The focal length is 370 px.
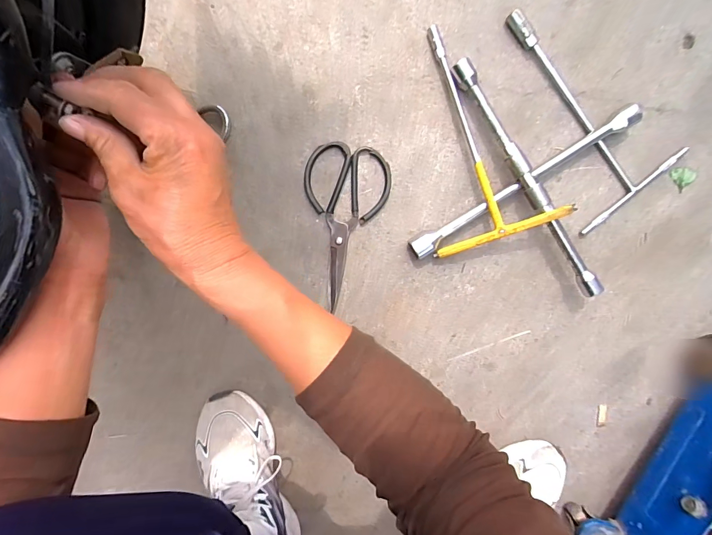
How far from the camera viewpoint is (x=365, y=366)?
0.256m

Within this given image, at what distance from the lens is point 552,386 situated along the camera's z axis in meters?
0.547

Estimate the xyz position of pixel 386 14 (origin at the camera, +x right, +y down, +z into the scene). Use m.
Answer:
(0.039, -0.327, 0.484)

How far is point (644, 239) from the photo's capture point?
0.519 m

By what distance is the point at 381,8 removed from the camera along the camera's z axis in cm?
48.4

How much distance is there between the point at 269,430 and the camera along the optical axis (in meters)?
0.532

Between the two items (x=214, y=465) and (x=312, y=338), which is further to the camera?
(x=214, y=465)

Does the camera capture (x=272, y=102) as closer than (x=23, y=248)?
No

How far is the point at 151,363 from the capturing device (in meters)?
0.517

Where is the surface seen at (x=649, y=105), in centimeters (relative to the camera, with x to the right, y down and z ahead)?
(39.2, -21.5, 50.1)

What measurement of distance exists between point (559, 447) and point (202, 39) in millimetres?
760

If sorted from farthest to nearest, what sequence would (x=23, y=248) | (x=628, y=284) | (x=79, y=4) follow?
(x=628, y=284), (x=79, y=4), (x=23, y=248)

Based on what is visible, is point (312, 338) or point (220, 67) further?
point (220, 67)

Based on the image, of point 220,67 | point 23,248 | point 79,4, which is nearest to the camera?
point 23,248

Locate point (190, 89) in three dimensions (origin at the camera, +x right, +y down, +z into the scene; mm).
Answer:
(-213, -229, 483)

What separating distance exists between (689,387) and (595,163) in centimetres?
33.6

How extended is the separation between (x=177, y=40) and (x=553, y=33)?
19.20 inches

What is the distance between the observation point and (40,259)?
0.204 m

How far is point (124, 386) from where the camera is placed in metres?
0.523

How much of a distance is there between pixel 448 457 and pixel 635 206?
18.71 inches

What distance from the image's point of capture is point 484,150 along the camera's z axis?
20.10 inches

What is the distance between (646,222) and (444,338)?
12.61 inches

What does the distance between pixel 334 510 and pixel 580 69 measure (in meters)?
0.711
